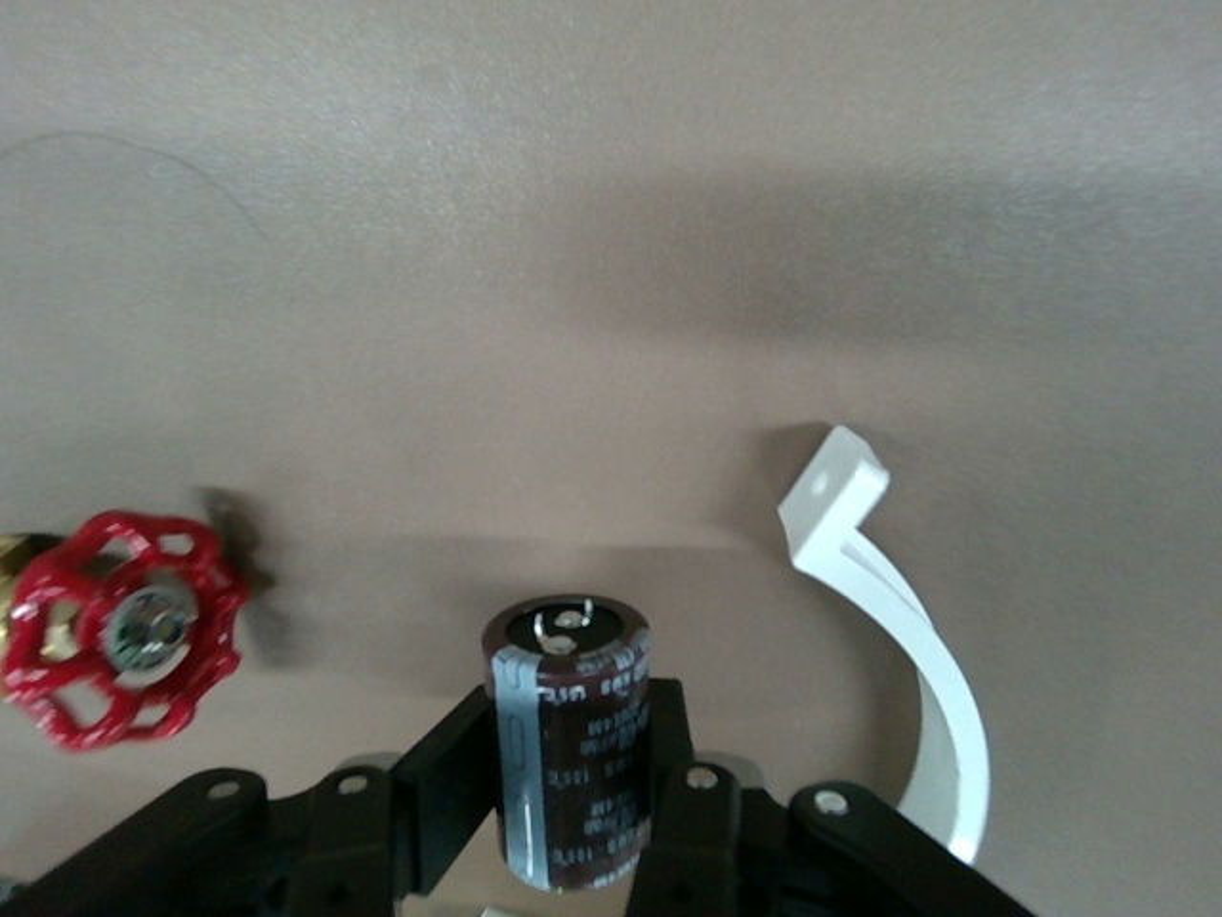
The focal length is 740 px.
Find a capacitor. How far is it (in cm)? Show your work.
Pixel: (568, 738)
Edges: (497, 744), (648, 741)
Apparent size = sqrt((648 - 497)**2 + (744 - 741)**2) = 151 px
Physical size ~ 2.6 cm
Distance = focal length * physical size / apparent size = 740 * 2.6 / 151 = 12.7 cm
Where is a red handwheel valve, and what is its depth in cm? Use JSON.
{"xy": [117, 625], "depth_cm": 15.0}
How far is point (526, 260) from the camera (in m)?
0.157
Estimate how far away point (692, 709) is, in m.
0.193
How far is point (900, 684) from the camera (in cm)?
18.8
